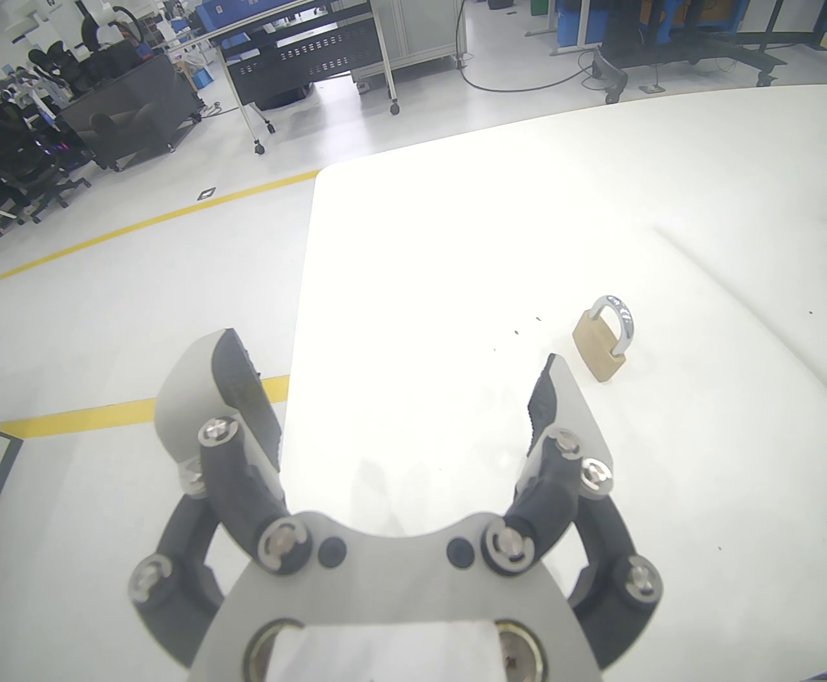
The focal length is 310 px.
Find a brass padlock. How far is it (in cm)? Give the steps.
Location: (600, 345)
Endpoints: (582, 313), (625, 356)
Size in the image = sqrt((625 - 582)^2 + (356 - 313)^2) = 61 px
Real size ≈ 4.2 cm
Depth = focal length * real size / size in the image = 310 * 4.2 / 61 = 21.3 cm
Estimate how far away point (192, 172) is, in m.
2.567
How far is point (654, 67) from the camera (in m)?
1.984
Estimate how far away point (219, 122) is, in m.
3.199
